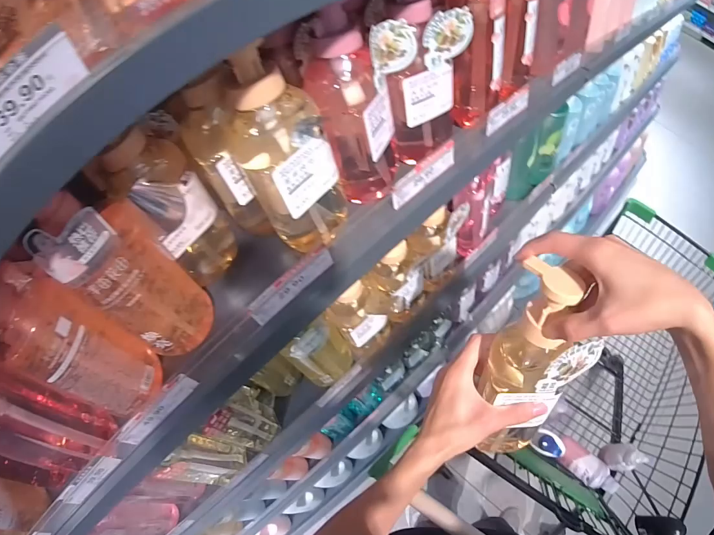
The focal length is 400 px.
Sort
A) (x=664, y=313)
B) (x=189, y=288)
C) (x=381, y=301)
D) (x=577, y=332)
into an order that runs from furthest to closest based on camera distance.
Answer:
1. (x=381, y=301)
2. (x=189, y=288)
3. (x=577, y=332)
4. (x=664, y=313)

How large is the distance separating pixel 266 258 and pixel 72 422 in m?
0.334

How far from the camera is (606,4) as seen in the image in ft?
1.559

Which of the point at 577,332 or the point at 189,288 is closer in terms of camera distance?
the point at 577,332

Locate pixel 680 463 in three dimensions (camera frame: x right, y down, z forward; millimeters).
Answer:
(614, 372, 497)

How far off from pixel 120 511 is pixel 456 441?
0.527 m

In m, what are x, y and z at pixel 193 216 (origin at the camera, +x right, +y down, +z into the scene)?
(-0.163, -0.052, 0.367)

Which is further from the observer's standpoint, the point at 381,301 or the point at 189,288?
the point at 381,301

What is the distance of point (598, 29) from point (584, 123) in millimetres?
292

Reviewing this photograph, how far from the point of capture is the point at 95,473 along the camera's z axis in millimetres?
318

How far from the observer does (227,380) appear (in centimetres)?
39.1

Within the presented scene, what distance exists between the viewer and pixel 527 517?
1.089 m

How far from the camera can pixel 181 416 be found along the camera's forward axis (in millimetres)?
380

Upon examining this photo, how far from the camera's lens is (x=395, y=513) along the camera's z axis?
1.097 feet

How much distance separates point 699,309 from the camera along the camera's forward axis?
7.77 inches

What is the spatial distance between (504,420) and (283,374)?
1.350 feet

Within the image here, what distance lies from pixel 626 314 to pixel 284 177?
11.41 inches

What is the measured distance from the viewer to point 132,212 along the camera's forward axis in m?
0.295

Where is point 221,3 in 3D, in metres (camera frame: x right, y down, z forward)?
(-0.082, -0.153, 0.182)

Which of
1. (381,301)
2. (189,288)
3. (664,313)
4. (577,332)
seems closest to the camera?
(664,313)

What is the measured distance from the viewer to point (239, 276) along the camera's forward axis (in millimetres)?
459

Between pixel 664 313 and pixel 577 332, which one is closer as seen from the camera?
pixel 664 313

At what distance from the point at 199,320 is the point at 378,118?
277 mm
